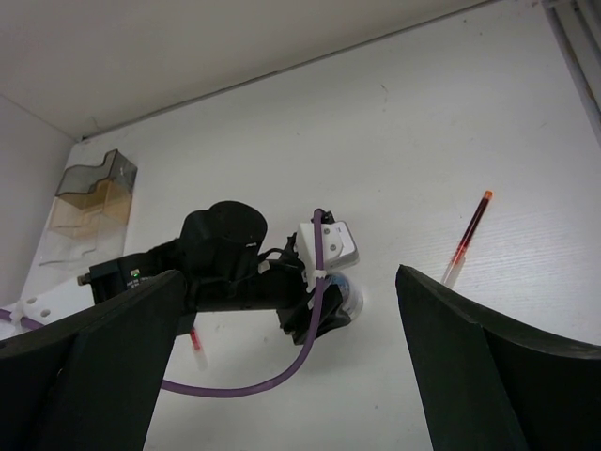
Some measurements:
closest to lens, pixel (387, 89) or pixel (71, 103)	pixel (387, 89)
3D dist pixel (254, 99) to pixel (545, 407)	780mm
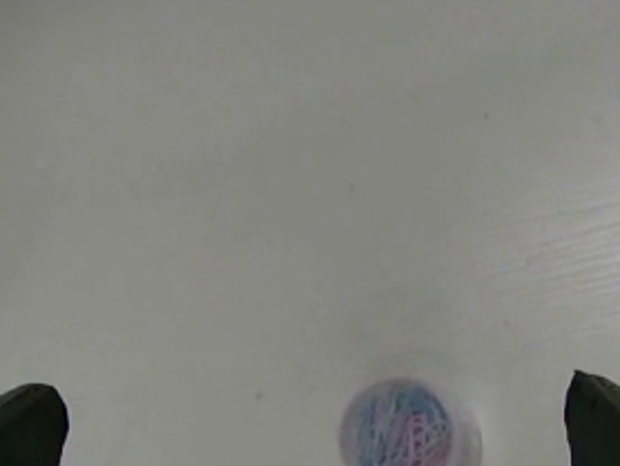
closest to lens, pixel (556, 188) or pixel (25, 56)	pixel (556, 188)
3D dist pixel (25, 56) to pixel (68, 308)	201mm
